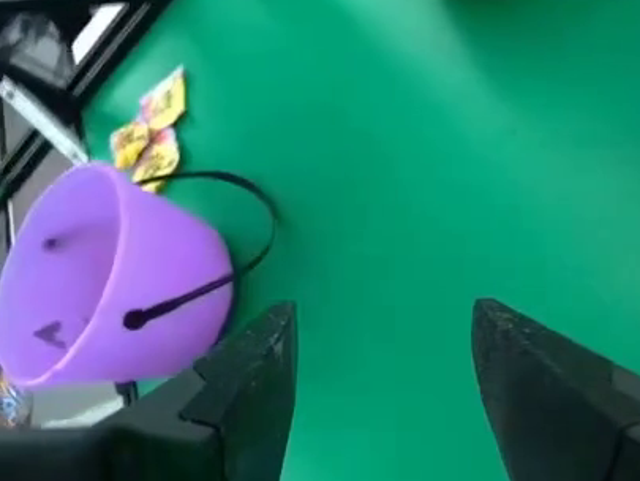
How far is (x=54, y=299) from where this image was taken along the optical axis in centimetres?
47.4

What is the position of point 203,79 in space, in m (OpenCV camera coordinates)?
(-0.130, -0.180, 0.580)

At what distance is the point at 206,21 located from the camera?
0.608 m

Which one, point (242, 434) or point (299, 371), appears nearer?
point (242, 434)

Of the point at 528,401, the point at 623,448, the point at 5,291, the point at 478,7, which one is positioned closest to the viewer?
the point at 623,448

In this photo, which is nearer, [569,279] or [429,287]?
[569,279]

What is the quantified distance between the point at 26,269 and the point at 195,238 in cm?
15.4

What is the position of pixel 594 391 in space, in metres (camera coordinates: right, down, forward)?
(0.036, 0.020, 0.065)

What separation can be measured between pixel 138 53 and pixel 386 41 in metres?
0.411

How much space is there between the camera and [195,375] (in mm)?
70

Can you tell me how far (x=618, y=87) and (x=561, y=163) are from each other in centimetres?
5.6

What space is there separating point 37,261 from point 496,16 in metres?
0.431

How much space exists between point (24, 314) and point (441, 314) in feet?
1.168

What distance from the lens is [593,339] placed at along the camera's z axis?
278mm

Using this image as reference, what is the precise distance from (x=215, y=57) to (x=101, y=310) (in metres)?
0.347

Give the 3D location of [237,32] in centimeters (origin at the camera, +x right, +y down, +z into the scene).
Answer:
(-8.9, -22.7, 56.2)

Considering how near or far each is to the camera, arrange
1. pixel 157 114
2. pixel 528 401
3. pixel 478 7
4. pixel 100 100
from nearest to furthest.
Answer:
pixel 528 401 < pixel 478 7 < pixel 157 114 < pixel 100 100

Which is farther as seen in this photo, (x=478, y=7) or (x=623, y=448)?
(x=478, y=7)

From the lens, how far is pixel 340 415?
366 millimetres

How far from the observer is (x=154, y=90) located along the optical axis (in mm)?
625

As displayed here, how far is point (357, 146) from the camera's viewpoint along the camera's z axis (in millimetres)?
417

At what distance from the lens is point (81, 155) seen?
2.314 feet

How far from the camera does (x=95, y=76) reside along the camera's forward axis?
0.742 m
